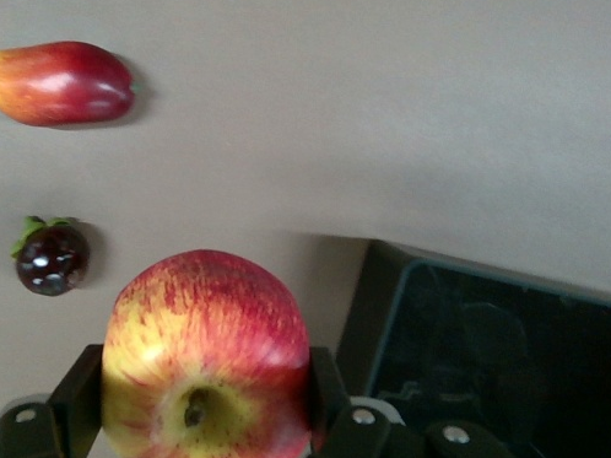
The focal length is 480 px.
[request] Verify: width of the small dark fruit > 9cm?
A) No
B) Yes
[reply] A)
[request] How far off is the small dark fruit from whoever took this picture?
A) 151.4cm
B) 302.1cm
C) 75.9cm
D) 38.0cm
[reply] D)
